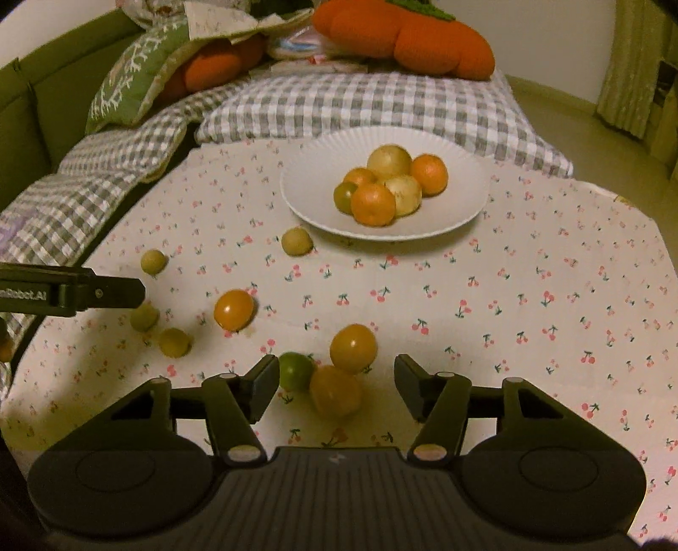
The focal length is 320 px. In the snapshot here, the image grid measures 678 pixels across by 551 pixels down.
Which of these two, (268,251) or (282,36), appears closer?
(268,251)

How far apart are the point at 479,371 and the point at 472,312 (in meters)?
0.054

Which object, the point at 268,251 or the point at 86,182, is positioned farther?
the point at 86,182

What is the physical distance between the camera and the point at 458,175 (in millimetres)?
312

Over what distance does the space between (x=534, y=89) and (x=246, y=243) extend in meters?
2.363

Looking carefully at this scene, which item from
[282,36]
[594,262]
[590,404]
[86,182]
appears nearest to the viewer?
[590,404]

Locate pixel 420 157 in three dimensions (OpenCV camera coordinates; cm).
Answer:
(8.7, -13.5, 29.7)

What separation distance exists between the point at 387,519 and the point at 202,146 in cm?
60.9

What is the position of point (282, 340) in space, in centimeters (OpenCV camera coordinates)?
(-4.3, 4.2, 24.8)

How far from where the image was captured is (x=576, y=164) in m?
1.066

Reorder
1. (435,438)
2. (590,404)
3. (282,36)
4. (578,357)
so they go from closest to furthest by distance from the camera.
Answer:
(435,438) < (590,404) < (578,357) < (282,36)

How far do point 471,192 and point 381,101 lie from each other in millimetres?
226

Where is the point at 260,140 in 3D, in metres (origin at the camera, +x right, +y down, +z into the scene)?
(-0.124, -0.241, 0.468)

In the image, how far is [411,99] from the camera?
39.5 cm

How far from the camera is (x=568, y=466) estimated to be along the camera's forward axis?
1.68 inches

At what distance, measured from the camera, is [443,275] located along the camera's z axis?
0.895 feet

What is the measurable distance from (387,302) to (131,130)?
62.5cm

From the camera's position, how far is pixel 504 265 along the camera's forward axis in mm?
272

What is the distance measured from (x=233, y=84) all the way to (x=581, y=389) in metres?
0.815

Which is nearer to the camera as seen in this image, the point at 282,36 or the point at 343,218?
the point at 343,218

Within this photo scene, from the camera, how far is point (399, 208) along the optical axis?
0.279 metres

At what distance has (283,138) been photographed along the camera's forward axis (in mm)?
463

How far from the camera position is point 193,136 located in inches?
19.70
